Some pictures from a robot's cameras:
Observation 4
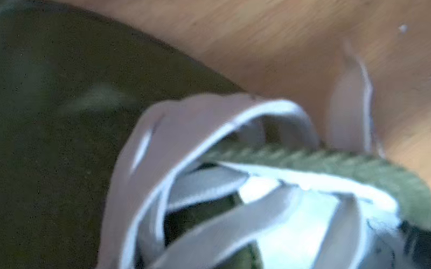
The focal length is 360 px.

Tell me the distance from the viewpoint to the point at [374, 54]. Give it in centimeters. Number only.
20

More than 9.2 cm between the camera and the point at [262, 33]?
yes

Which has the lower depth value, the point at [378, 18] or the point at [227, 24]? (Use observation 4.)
point at [227, 24]

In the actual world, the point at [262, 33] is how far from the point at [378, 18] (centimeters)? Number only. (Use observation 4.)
6

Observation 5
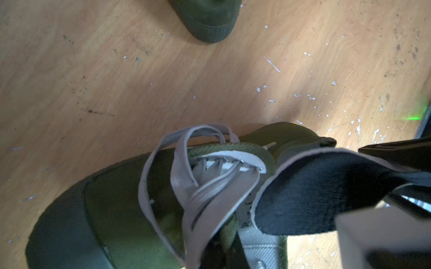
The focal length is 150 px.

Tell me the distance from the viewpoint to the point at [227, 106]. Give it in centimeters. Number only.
21

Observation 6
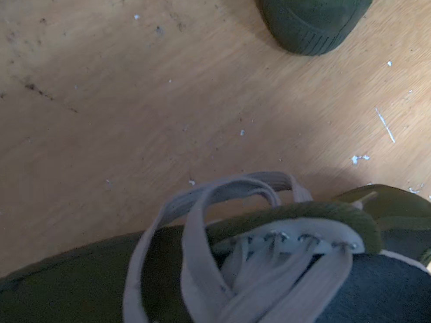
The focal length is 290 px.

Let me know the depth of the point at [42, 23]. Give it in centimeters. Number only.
20

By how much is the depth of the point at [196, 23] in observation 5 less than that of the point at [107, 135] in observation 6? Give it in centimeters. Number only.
3

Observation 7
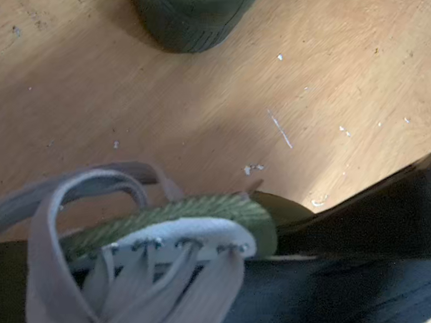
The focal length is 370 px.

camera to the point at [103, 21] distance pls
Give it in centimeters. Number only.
22

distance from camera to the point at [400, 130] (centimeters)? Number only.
36

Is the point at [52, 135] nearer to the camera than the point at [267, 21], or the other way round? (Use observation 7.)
point at [52, 135]

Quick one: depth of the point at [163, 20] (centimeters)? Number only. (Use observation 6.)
21

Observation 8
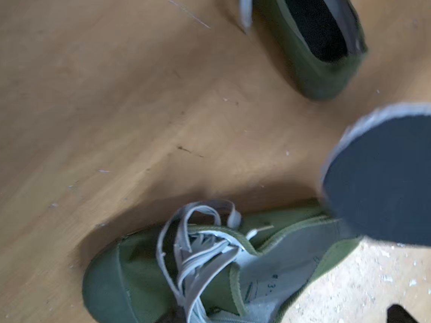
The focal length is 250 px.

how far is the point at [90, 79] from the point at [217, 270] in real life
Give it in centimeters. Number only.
23

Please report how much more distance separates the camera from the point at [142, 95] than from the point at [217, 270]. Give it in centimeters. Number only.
11

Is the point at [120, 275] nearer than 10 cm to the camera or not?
no

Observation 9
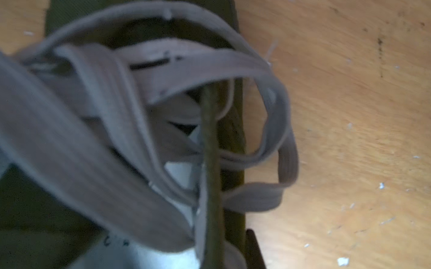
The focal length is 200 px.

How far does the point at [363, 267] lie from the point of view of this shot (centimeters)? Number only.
14

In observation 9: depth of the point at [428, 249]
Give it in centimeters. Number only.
14

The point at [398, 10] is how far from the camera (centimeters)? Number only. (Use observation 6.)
25

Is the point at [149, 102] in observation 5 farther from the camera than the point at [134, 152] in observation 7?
no

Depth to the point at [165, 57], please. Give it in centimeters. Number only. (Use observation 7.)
24

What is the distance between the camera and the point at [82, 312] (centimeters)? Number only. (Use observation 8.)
28

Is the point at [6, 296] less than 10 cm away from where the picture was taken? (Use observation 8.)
no

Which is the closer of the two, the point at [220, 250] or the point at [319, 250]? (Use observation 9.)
point at [220, 250]

